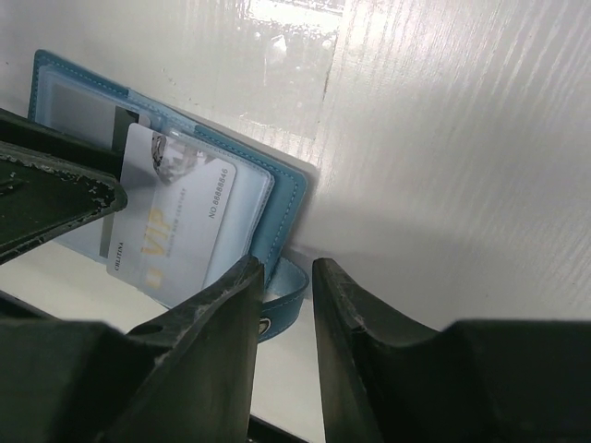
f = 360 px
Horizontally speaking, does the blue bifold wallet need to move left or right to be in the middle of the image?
right
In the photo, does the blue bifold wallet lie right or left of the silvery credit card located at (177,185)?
left
